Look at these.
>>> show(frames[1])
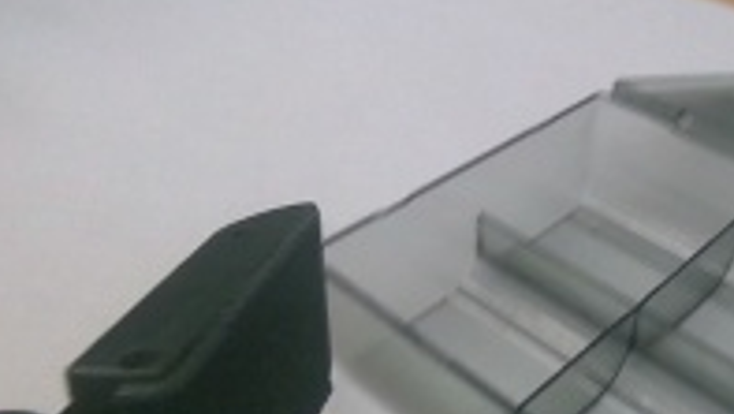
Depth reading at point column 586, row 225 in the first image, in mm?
about 266 mm
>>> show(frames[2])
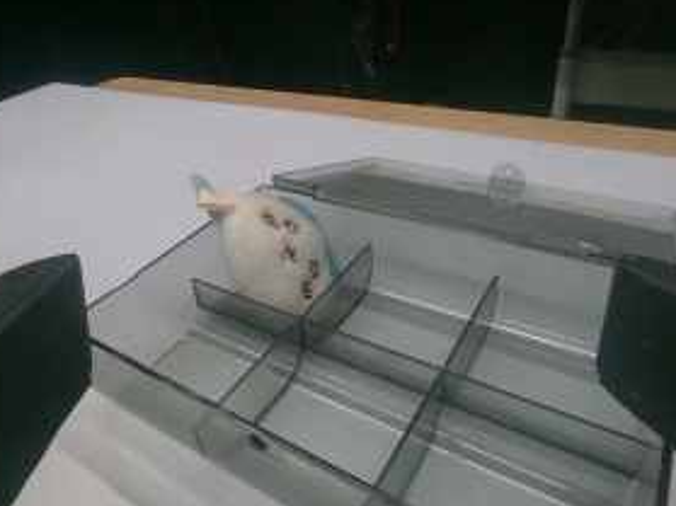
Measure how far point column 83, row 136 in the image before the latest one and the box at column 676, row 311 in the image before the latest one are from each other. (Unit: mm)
about 229 mm
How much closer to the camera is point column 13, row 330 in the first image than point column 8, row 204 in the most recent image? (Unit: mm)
116 mm
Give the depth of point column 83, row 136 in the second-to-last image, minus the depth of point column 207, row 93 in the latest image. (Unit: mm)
-289 mm
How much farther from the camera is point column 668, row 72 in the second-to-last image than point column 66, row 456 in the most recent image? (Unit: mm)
172 mm
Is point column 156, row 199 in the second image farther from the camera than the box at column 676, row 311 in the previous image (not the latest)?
yes
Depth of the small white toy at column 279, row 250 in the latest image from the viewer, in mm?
about 215 mm
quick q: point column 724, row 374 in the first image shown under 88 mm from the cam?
no
